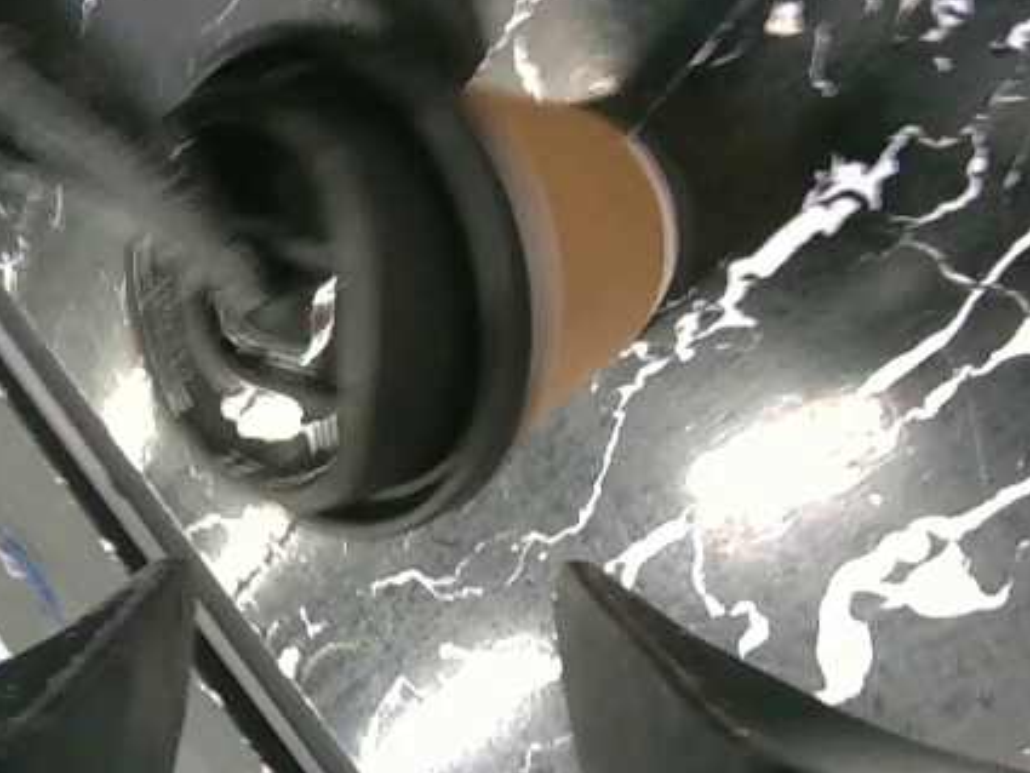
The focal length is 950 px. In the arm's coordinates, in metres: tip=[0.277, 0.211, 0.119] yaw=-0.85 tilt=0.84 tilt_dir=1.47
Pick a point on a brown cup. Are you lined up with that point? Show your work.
Brown cup: at (587, 190)
Where the gripper would land if it went straight down: (656, 426)
Offset right in the image: about 0.005 m (measured in the arm's xy plane; from this camera angle, the point appears left of the landing spot)
Offset up in the image: about 0.058 m
Image right, in the arm's axes = (cos(yaw), sin(yaw)) = (cos(-0.85), sin(-0.85)) = (0.660, -0.751)
Image up, in the arm's axes = (-sin(yaw), cos(yaw)) = (0.751, 0.660)
Move = offset right * image right + offset up * image up = 0.005 * (0.660, -0.751) + 0.058 * (0.751, 0.660) = (0.047, 0.035) m
Target = tip + move = (0.277, 0.211) + (0.047, 0.035) = (0.324, 0.246) m
Length of the move = sqrt(0.047^2 + 0.035^2) = 0.059 m
Lined up (within 0.02 m)? 0.059 >= 0.02, so no
